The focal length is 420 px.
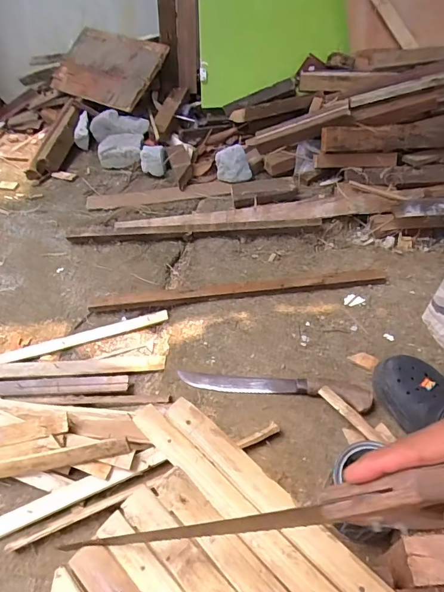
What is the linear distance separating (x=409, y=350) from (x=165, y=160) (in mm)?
817

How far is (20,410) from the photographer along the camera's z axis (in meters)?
0.76

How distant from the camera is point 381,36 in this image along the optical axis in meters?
1.21

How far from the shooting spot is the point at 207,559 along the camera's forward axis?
1.217 feet

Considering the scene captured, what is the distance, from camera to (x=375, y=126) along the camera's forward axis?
1122 mm

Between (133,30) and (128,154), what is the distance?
0.54 meters

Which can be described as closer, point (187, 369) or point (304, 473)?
point (304, 473)

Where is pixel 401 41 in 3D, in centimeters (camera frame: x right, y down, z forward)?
(51.7, -73.2, 119.6)

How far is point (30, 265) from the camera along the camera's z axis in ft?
3.44

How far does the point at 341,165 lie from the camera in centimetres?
114.5

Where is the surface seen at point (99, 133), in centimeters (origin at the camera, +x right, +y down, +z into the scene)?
(-37.9, -50.5, 129.2)

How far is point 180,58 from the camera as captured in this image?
1303mm

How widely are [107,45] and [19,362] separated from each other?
1.03m

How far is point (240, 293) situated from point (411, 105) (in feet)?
2.50

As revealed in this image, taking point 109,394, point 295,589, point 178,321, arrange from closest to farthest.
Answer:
point 295,589 < point 109,394 < point 178,321

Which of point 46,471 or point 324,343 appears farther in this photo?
point 324,343

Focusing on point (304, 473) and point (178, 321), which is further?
point (178, 321)

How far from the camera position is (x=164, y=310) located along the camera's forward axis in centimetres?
93.2

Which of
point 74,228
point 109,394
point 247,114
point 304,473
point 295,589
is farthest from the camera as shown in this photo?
point 247,114

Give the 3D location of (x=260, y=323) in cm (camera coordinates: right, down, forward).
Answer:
(8.2, 5.9, 89.2)

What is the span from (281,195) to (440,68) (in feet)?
2.11

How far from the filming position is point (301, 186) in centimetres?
116.6

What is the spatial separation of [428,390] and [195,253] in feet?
1.97
